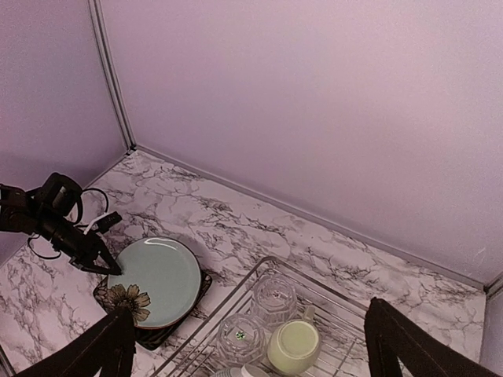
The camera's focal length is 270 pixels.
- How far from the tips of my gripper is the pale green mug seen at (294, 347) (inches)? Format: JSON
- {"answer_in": 10.8}
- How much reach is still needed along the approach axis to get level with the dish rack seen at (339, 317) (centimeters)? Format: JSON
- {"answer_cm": 23.1}
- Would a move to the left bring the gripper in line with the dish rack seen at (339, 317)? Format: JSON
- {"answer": false}
